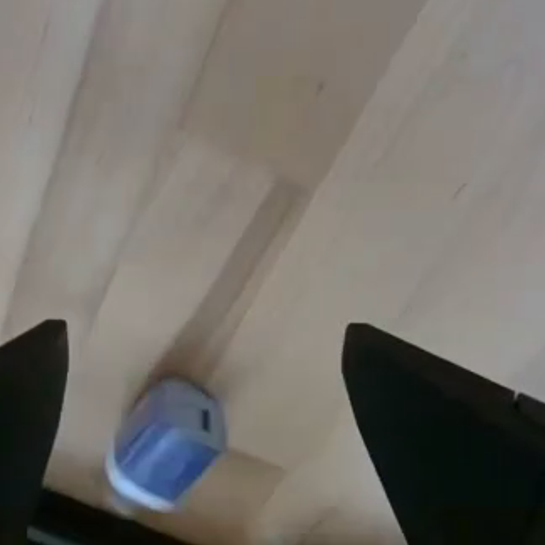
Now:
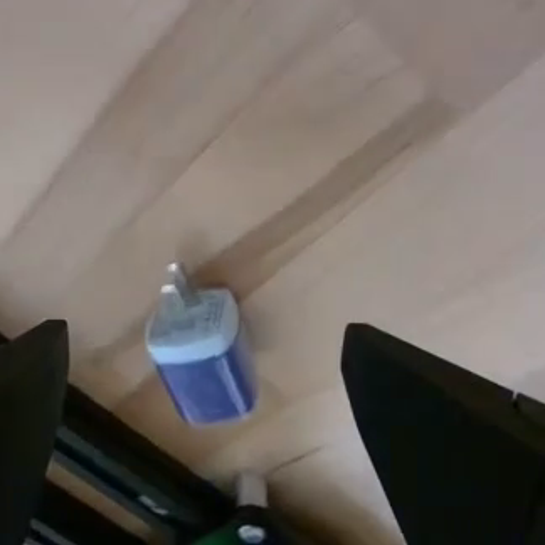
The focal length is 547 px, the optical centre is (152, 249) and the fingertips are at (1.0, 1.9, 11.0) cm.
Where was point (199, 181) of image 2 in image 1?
[122, 299]
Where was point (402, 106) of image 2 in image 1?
[261, 195]
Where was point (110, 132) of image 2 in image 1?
[33, 281]
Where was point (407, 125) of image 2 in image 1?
[273, 207]
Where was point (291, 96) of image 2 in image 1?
[165, 213]
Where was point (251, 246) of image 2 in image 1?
[192, 337]
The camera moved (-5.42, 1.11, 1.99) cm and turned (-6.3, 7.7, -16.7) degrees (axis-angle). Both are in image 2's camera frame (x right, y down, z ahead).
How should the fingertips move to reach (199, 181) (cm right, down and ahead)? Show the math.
In image 1: (122, 299)
Lens distortion: small
Without the rotation = (122, 299) rotated by (6.3, -7.7, 16.7) degrees = (44, 218)
Shift in x = 44 − 199 = -155 px
Pixels from centre = 44 − 152 = -108 px
Depth = (focal length × move right − pixels from centre × move ahead) ÷ shift = (547 × (-5.42) − (-108) × 1.99) ÷ (-155) = (-2964.74 − (-214.92)) ÷ (-155) = -2749.82 ÷ (-155) = 17.7 cm
Right of the camera = (x − centre x) × depth ÷ focal length = (199 − 152) × 17.7 ÷ 547 = 1.5 cm
Down from the camera = (y − centre y) × depth ÷ focal length = (181 − 249) × 17.7 ÷ 547 = -2.2 cm
From the fingertips = (right, down, depth) − fingertips = (1.5, -2.2, 17.7) − (1.0, 1.9, 11.0) = (0.5, -4.1, 6.7) cm
Is that point where the fingertips would close? no
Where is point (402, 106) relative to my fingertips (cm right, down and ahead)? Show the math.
In image 1: (261, 195)
Lens distortion: small
Without the rotation = (261, 195) rotated by (6.3, -7.7, 16.7) degrees = (208, 159)
Shift in x = 208 − 402 = -194 px
Pixels from centre = 208 − 152 = 56 px
Depth = (focal length × move right − pixels from centre × move ahead) ÷ shift = (547 × (-5.42) − 56 × 1.99) ÷ (-194) = (-2964.74 − 111.44) ÷ (-194) = -3076.18 ÷ (-194) = 15.9 cm
Right of the camera = (x − centre x) × depth ÷ focal length = (402 − 152) × 15.9 ÷ 547 = 7.3 cm
Down from the camera = (y − centre y) × depth ÷ focal length = (106 − 249) × 15.9 ÷ 547 = -4.2 cm
From the fingertips = (right, down, depth) − fingertips = (7.3, -4.2, 15.9) − (1.0, 1.9, 11.0) = (6.3, -6.1, 4.9) cm
Is that point where the fingertips would close? no
